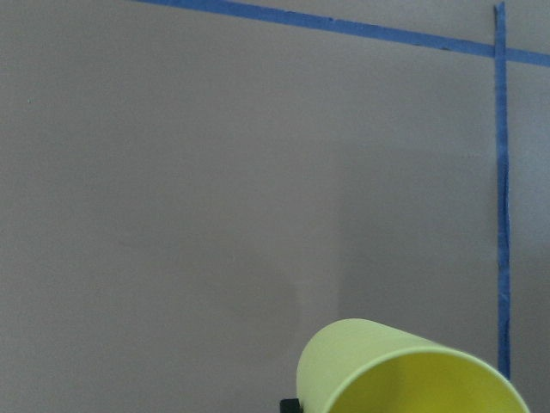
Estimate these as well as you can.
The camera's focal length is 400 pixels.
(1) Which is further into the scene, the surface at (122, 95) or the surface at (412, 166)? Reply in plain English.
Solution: In this photo, of the surface at (122, 95) and the surface at (412, 166), the more distant one is the surface at (412, 166).
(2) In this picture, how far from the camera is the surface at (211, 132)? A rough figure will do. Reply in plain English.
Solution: The range from the camera to the surface at (211, 132) is 25 centimetres.
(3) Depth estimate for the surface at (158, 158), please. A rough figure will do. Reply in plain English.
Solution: The range from the camera to the surface at (158, 158) is 24 centimetres.
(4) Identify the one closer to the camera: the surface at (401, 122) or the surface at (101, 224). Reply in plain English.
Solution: Weighing the surface at (401, 122) against the surface at (101, 224) for camera distance, the nearer is the surface at (101, 224).
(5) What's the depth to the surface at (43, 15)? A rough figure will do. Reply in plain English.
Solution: The surface at (43, 15) sits 23 centimetres from the camera.
